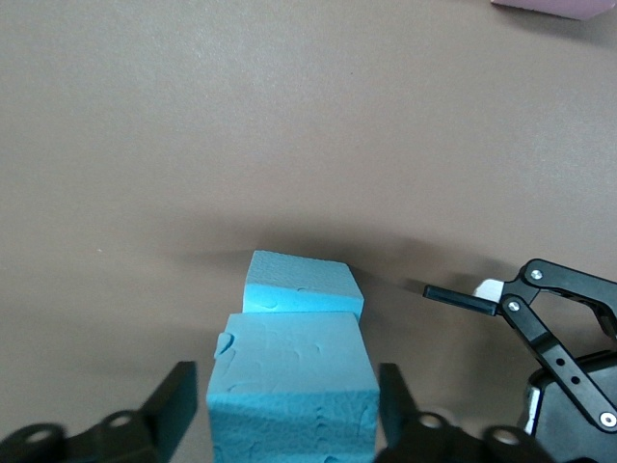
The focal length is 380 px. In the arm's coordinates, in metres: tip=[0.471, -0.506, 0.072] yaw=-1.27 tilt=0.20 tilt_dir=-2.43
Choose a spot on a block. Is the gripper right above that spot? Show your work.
Block: at (292, 397)
Spot straight below the gripper: (288, 377)
Offset right in the picture ≈ 0.002 m
Offset up in the picture ≈ 0.019 m (measured parallel to the ground, though from here the point appears below the landing spot)
Picture right, in the arm's axes = (cos(yaw), sin(yaw)) = (cos(-1.27), sin(-1.27)) = (0.296, -0.955)
Picture up, in the arm's axes = (-sin(yaw), cos(yaw)) = (0.955, 0.296)
Move = offset right × picture right + offset up × picture up = 0.002 × (0.296, -0.955) + 0.019 × (0.955, 0.296) = (0.019, 0.004) m
Goal = tip + move = (0.471, -0.506) + (0.019, 0.004) = (0.490, -0.502) m
Distance to move = √(0.019² + 0.004²) = 0.019 m
Lined up (within 0.02 m)? 0.019 < 0.02, so yes
